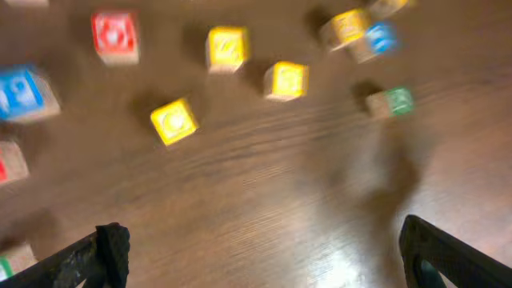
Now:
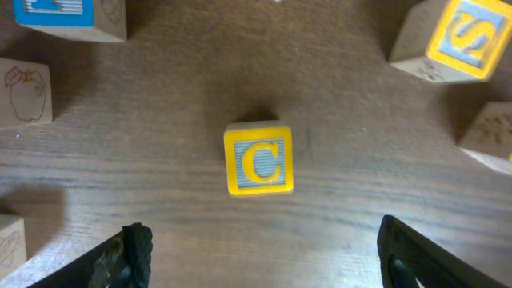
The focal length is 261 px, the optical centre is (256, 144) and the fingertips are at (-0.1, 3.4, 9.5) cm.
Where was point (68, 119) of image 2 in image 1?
[37, 164]
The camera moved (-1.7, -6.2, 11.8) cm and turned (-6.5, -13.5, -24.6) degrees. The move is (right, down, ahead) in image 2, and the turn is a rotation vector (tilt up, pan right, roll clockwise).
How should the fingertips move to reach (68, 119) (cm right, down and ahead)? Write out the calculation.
Same point in image 1: (37, 164)
Lens distortion: small
With the camera's turn undone = (37, 164) rotated by (6.5, 13.5, 24.6) degrees = (137, 65)
Shift in x = 137 - 68 = 69 px
Pixels from centre = 137 - 256 = -119 px
Depth = (focal length · move right - pixels from centre · move ahead) / shift = (261 · (-1.7) - (-119) · 11.8) / 69 = (-443.7 - (-1404.2)) / 69 = 960.5 / 69 = 13.9 cm
Right of the camera ≈ -10.2 cm
Down from the camera ≈ -1.4 cm
From the fingertips = (right, down, depth) - fingertips = (-10.2, -1.4, 13.9) - (-0.1, 3.4, 9.5) = (-10.1, -4.8, 4.4) cm
Between the fingers? no
